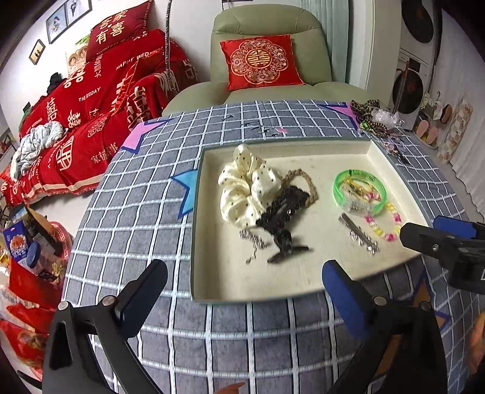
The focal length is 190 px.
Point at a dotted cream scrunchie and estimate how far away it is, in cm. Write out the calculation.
Location: (251, 185)
Edges: (223, 218), (264, 160)
Span in the image = √((264 - 223)² + (218 - 160)²) = 71 px
Actual span ≈ 8.6 cm
Distance = focal length · actual span / span in the image = 190 · 8.6 / 71 = 23.0 cm
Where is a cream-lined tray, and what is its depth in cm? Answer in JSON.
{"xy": [221, 277], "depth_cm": 18.0}
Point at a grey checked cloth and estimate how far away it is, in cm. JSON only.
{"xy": [295, 345], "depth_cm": 13.2}
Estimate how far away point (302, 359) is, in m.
0.122
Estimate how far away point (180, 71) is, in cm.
103.7
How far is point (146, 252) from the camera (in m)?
0.204
